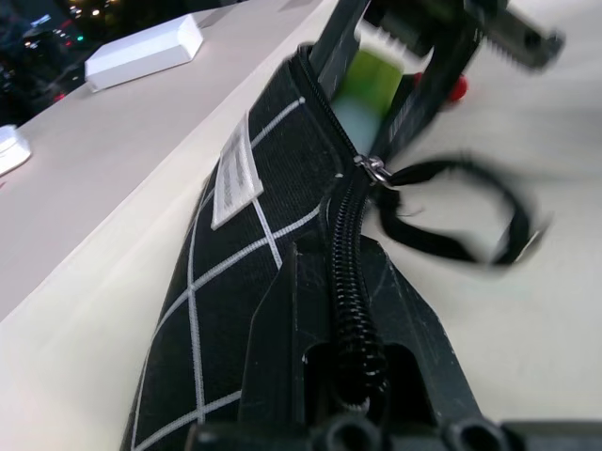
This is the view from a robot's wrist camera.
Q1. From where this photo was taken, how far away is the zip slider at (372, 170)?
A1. roughly 106 mm

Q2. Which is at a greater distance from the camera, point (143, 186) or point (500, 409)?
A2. point (143, 186)

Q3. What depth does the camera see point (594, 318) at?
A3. roughly 136 mm

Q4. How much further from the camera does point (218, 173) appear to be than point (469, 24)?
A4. roughly 35 mm

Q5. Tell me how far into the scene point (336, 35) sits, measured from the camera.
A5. roughly 131 mm

